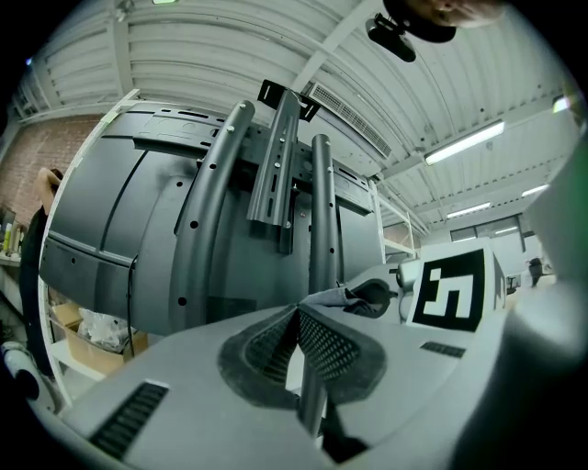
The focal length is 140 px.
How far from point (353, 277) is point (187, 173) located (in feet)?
1.802

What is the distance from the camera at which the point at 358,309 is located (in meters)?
0.155

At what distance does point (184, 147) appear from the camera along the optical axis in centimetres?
20.4

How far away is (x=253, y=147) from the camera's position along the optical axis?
27.2 cm

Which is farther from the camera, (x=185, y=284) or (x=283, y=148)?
(x=283, y=148)

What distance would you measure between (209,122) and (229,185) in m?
0.163

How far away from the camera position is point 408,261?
10.9 cm

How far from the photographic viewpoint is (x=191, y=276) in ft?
0.442

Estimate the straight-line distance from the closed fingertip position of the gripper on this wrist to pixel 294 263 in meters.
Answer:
0.189

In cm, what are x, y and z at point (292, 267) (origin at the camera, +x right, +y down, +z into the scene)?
(-0.4, 6.9, 29.3)

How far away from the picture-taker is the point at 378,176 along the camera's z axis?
6.015 feet

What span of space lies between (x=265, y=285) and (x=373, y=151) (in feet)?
6.435

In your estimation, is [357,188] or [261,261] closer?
[261,261]

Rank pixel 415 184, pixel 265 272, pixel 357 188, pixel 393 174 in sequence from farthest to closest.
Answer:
pixel 415 184 > pixel 393 174 > pixel 357 188 > pixel 265 272

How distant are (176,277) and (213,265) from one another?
0.322 ft

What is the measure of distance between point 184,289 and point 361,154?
6.553 feet

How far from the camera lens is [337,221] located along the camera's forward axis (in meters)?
0.455

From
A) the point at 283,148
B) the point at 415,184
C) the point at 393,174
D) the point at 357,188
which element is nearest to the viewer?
the point at 283,148

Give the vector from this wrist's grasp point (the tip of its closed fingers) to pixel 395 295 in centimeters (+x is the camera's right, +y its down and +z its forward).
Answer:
(10.6, 1.4, 1.9)

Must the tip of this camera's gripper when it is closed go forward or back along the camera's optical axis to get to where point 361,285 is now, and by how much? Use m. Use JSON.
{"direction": "forward", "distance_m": 0.065}

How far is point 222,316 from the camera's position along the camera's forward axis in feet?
0.673

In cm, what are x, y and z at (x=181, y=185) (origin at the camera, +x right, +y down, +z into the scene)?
(-23.2, -10.2, 23.0)

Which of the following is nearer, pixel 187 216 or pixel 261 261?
pixel 187 216

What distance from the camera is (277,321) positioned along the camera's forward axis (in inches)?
3.12

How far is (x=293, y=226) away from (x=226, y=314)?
0.747 feet

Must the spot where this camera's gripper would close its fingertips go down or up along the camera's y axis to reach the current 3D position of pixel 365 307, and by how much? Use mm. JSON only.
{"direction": "down", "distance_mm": 38}

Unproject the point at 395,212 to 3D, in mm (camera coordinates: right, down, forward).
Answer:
(1141, -262, 1355)
